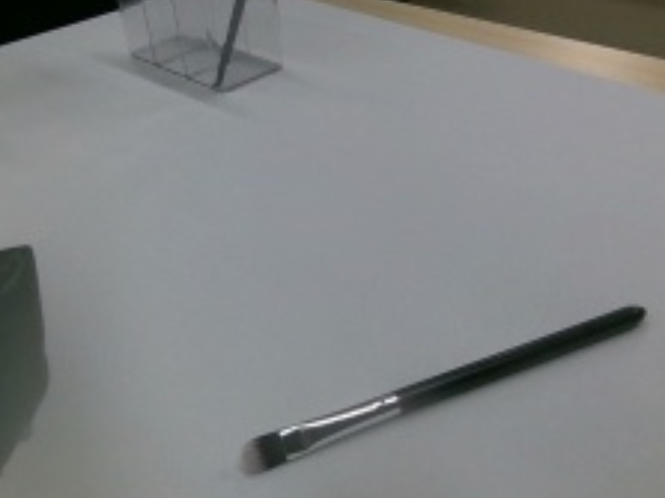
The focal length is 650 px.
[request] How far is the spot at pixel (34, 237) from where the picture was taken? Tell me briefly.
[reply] Around 12.4 inches.
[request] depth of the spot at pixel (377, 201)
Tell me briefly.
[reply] Approximately 12.7 inches.
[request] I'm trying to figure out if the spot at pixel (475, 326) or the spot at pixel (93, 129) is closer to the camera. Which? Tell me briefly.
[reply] The spot at pixel (475, 326), by the look of it.
